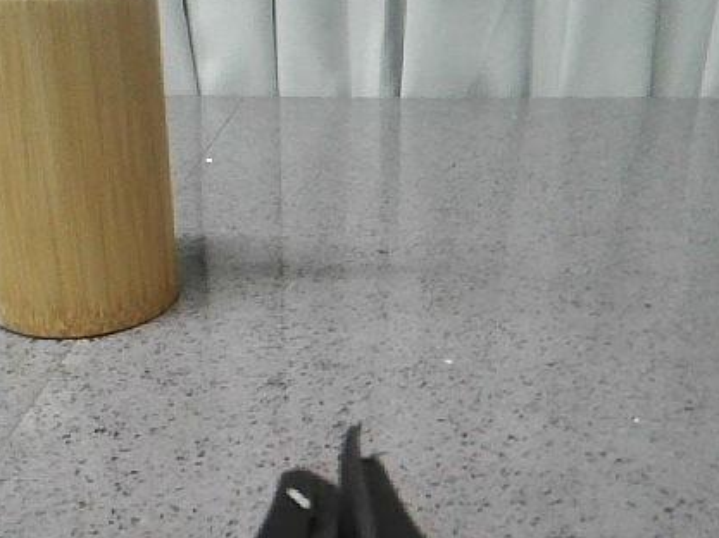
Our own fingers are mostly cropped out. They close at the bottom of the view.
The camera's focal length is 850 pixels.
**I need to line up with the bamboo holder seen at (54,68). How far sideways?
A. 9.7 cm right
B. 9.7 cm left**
B.

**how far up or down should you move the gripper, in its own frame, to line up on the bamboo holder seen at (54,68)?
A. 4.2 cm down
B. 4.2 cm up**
B.

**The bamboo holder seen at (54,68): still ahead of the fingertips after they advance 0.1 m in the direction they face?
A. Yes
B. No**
A.

